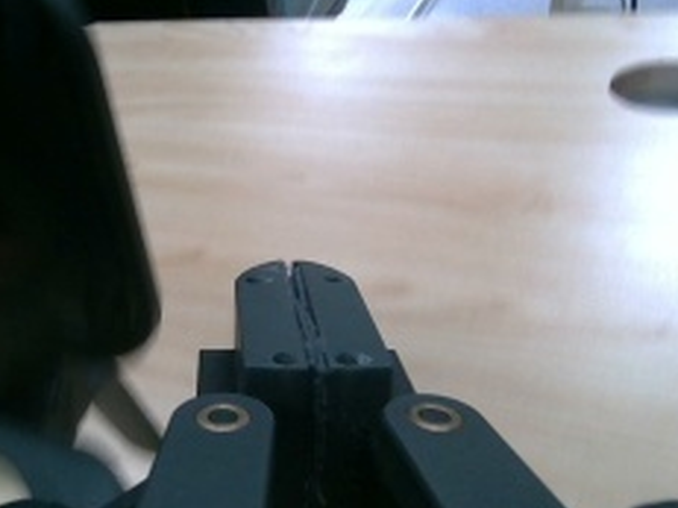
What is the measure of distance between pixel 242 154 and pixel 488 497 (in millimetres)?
292

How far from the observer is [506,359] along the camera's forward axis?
0.22 meters

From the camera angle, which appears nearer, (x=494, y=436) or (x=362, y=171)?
(x=494, y=436)

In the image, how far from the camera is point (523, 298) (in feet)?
0.79

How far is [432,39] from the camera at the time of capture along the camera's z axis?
0.41 meters

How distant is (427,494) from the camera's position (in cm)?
6.2

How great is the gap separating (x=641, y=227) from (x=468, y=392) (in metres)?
0.10

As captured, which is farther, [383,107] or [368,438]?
[383,107]

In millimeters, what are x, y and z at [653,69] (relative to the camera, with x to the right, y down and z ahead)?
(155, -92, 351)

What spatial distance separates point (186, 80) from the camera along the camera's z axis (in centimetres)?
41.2

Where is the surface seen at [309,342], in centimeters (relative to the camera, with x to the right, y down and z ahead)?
(-0.4, 1.2, 8.9)

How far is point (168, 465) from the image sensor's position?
0.202ft

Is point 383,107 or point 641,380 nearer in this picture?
point 641,380

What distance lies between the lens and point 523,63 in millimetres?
373

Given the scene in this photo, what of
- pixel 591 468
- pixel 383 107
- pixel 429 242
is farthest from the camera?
pixel 383 107

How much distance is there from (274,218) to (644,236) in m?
0.15

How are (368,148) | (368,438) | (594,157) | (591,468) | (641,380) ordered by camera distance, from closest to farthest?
1. (368,438)
2. (591,468)
3. (641,380)
4. (594,157)
5. (368,148)

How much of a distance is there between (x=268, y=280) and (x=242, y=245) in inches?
6.34

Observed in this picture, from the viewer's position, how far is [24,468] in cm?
8.7

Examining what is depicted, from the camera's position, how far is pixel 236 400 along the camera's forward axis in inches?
2.93

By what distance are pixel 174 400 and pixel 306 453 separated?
14.7cm

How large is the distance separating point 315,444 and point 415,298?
0.17 meters

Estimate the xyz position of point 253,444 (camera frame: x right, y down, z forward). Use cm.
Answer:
(-0.9, 2.0, 6.6)
